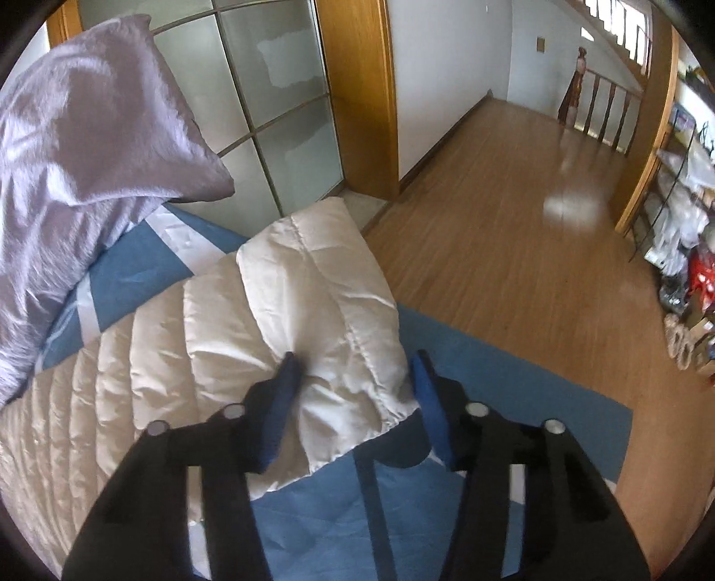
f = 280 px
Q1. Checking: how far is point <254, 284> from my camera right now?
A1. That's 139 millimetres.

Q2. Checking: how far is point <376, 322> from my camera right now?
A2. That's 119 millimetres.

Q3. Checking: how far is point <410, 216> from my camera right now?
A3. That's 1241 millimetres.

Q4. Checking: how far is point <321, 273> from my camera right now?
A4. That's 133 millimetres.

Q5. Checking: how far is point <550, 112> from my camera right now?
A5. That's 2250 millimetres.

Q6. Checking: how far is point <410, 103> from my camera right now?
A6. That's 1060 millimetres.

